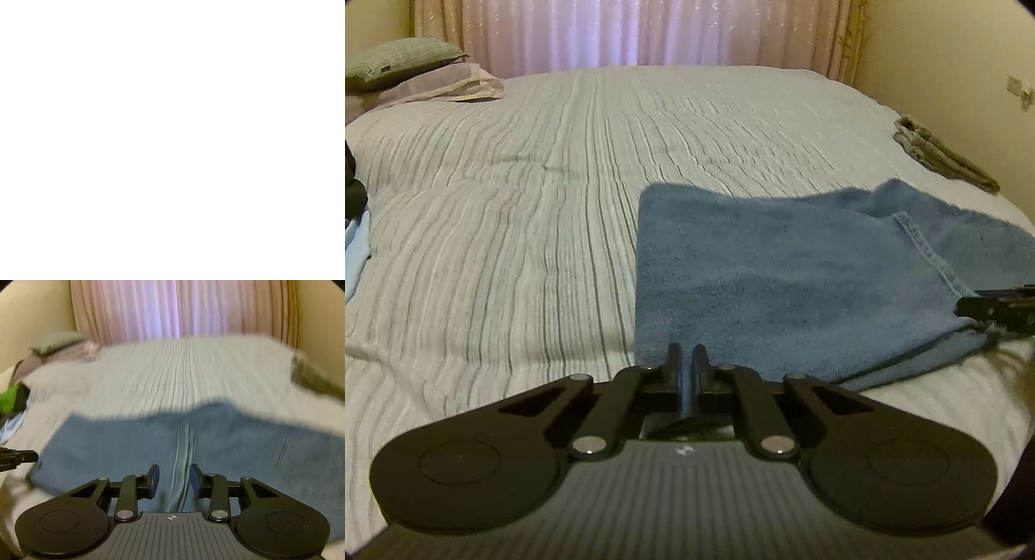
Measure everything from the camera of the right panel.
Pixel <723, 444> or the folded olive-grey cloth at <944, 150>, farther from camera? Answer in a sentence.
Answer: Of the pair pixel <723, 444> and the folded olive-grey cloth at <944, 150>, the one farther out is the folded olive-grey cloth at <944, 150>.
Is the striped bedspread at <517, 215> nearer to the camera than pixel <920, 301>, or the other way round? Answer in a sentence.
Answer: Comparing pixel <920, 301> and the striped bedspread at <517, 215>, the smaller distance from the camera belongs to pixel <920, 301>.
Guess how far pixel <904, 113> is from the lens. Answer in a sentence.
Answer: The z-distance from the camera to pixel <904, 113> is 131.5 cm.
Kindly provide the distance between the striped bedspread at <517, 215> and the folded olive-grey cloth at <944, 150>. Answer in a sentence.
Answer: The segment joining the striped bedspread at <517, 215> and the folded olive-grey cloth at <944, 150> has a length of 79.6 cm.
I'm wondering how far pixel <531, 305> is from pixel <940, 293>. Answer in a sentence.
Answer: Pixel <531, 305> lies at a distance from pixel <940, 293> of about 30.5 cm.
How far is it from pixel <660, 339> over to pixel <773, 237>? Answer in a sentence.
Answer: Measured point to point, pixel <660, 339> and pixel <773, 237> are 12.1 cm apart.
